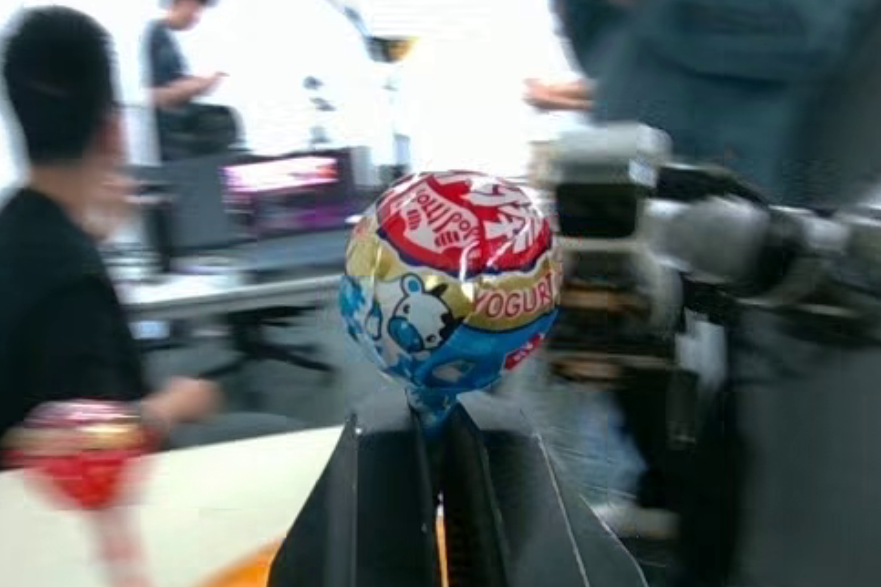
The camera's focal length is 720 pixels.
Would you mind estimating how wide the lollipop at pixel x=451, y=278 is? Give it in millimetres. 26
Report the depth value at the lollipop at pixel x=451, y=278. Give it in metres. 0.08
